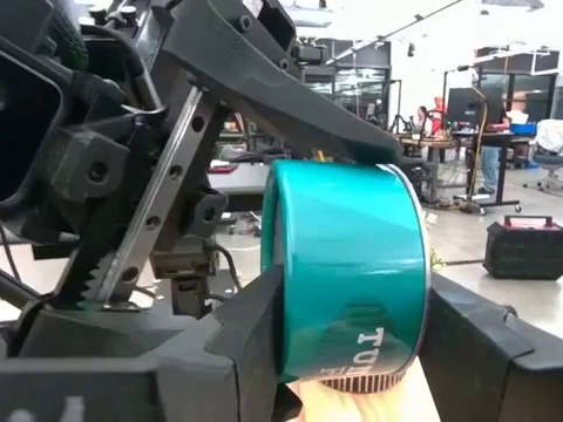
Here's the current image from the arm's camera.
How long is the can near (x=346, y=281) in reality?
2.1 inches.
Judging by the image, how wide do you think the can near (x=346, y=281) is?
1.3 inches.
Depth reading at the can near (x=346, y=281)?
3.4 inches.
